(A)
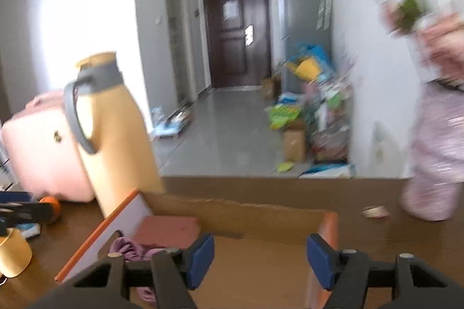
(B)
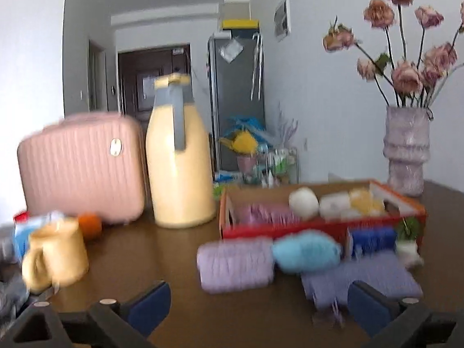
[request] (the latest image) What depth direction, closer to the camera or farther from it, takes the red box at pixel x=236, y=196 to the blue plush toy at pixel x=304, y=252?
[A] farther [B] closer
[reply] B
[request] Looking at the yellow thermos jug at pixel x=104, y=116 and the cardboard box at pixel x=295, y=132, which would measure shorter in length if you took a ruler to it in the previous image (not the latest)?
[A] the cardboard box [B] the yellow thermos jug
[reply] B
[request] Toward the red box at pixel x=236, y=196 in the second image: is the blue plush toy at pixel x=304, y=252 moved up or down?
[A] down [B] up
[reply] B
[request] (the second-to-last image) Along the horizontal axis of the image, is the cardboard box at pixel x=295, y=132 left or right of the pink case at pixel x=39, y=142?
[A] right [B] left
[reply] A
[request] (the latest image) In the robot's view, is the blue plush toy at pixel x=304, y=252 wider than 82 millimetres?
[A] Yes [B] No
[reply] B
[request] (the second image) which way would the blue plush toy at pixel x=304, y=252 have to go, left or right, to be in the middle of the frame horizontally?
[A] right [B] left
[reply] B
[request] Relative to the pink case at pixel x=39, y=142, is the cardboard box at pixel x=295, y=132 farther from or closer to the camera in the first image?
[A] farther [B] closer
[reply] A
